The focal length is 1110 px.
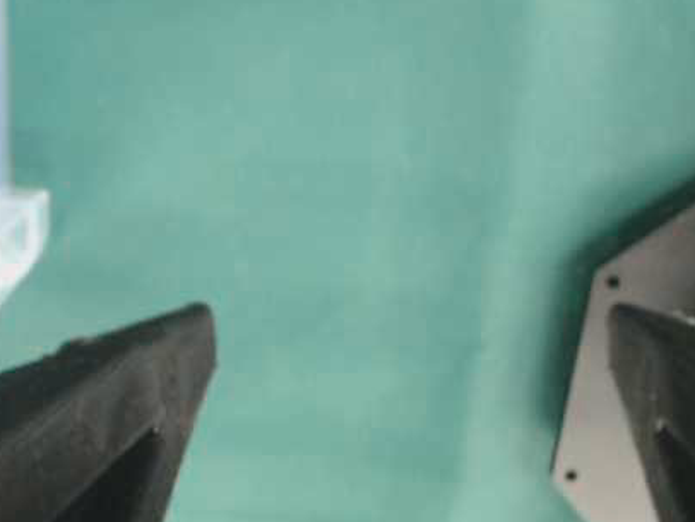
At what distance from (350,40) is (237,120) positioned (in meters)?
0.048

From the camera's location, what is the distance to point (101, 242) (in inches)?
16.03

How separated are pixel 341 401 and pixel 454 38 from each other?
0.143 metres

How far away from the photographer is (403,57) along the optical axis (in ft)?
1.242

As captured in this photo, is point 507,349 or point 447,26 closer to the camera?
point 447,26

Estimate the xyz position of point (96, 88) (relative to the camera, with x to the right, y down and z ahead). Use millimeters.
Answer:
(-85, -59, 388)

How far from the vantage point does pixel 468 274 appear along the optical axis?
405 mm

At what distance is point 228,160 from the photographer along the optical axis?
394 millimetres

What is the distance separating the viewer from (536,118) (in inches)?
15.10

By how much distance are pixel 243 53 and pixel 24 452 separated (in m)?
0.291

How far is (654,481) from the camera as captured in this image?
14.3 cm

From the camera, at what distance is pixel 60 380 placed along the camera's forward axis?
0.120m

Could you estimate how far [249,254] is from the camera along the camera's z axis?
406 mm

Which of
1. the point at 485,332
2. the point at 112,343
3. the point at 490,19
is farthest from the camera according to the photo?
the point at 485,332

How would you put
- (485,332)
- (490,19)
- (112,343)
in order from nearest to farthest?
(112,343), (490,19), (485,332)

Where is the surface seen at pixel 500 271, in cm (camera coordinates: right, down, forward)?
(5.6, 0.4, 40.4)

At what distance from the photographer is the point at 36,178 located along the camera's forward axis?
40.0 centimetres

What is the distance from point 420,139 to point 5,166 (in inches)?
5.68

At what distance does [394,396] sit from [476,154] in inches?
3.91

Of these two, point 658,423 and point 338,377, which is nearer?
point 658,423

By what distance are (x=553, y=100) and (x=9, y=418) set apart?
299 mm

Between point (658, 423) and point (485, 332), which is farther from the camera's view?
point (485, 332)

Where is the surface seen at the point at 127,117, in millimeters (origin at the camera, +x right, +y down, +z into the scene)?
(-76, -50, 391)
